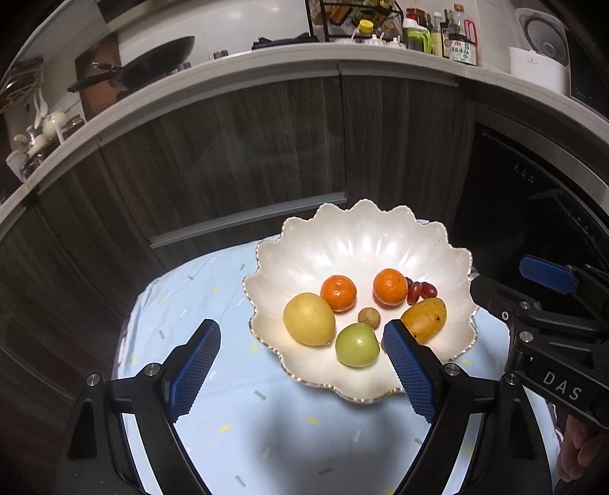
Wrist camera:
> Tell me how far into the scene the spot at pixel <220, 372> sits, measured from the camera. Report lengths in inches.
10.1 in
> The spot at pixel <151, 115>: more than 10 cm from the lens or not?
yes
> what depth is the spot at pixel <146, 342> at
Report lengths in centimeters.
28.4 cm
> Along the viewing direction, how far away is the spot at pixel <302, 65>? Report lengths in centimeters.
36.4 cm
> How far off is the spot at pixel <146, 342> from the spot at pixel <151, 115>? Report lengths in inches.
18.0 in
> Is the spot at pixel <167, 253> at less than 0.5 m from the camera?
no
